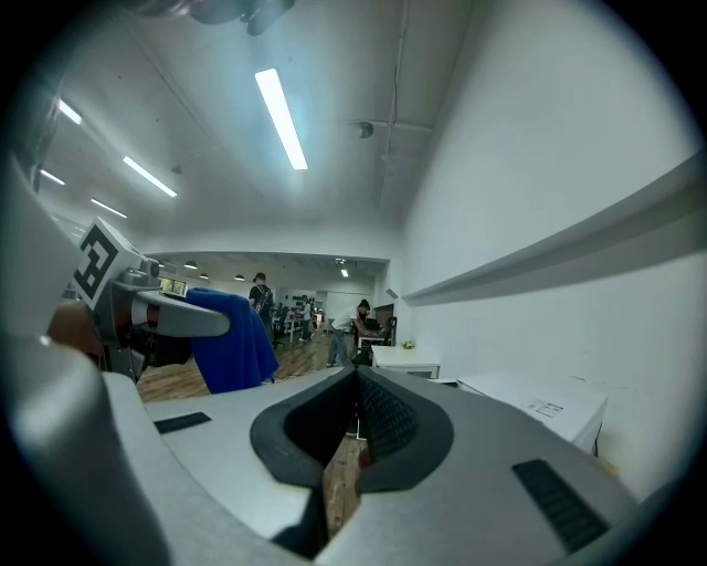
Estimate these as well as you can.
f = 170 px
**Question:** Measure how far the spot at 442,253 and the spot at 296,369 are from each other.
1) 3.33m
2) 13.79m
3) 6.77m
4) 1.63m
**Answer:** 1) 3.33m

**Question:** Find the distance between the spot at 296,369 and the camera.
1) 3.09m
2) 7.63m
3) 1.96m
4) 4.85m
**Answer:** 1) 3.09m

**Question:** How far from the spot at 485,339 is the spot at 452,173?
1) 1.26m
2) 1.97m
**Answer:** 1) 1.26m

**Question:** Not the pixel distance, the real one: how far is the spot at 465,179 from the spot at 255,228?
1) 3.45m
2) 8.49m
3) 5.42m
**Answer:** 1) 3.45m

